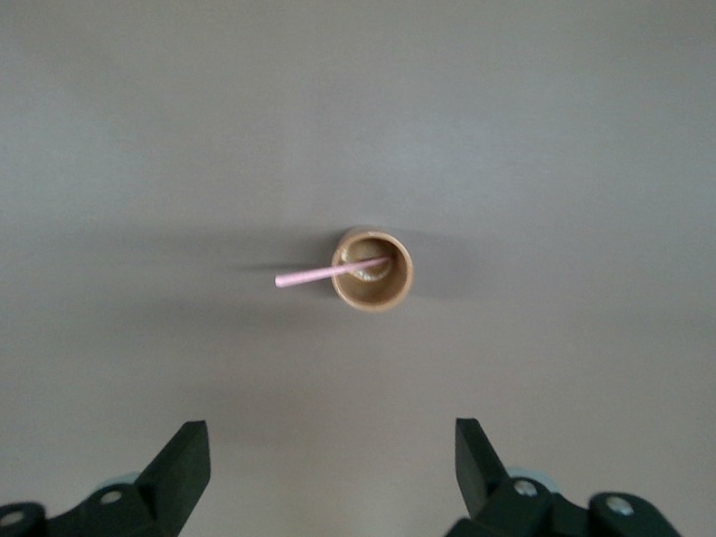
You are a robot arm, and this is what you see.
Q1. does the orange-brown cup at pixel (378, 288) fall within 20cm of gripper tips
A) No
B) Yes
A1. A

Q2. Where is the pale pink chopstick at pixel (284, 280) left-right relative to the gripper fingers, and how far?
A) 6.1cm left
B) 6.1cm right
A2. A

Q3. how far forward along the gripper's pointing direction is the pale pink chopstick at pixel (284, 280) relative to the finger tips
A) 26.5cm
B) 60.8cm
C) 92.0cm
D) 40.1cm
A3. A

